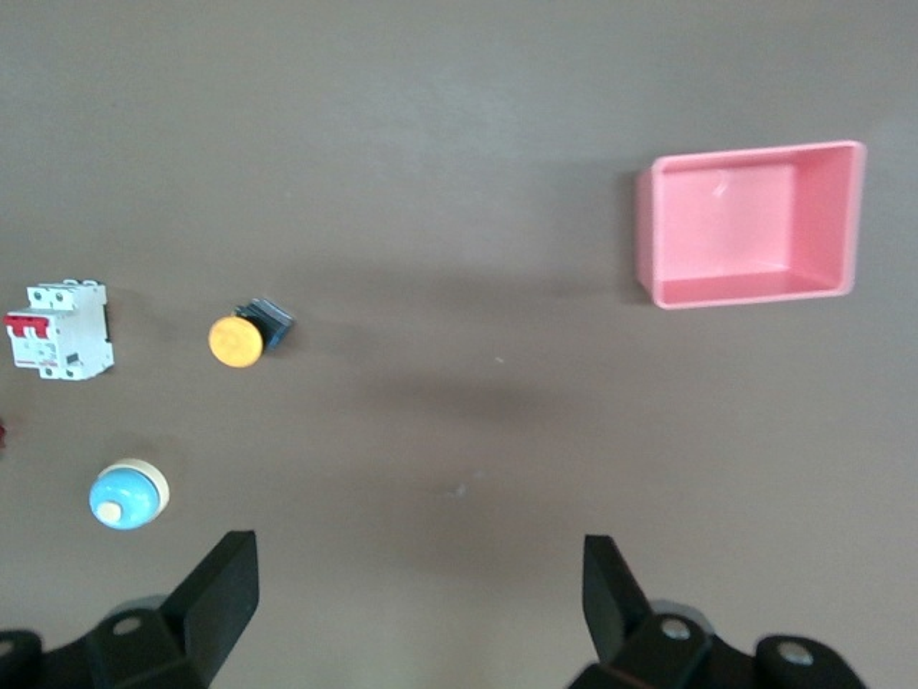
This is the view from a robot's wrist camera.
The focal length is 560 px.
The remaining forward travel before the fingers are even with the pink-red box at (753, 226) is 31.3 cm.
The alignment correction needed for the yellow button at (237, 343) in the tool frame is 15.7 cm left and 3.2 cm up.
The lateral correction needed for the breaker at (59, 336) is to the left.
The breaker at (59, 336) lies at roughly 43.7 cm from the camera.
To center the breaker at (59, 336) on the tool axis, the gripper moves 30.7 cm left and 3.6 cm up.
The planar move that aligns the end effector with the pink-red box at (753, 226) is 25.8 cm right and 12.5 cm up.
